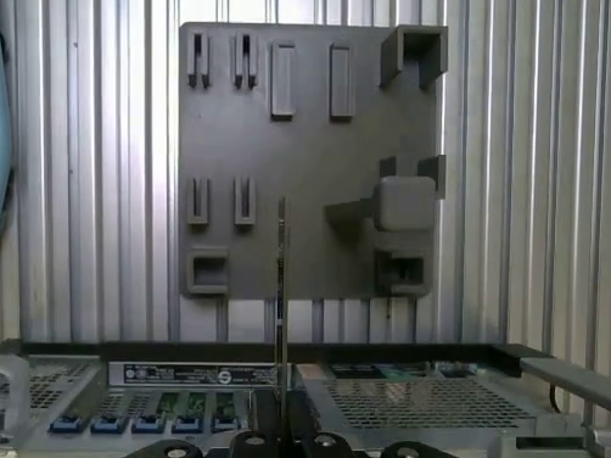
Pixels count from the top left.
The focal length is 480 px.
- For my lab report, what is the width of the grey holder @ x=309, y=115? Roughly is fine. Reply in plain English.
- Around 20 centimeters, I'd say.
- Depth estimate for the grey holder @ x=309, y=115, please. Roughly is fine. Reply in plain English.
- Close to 38 centimeters.
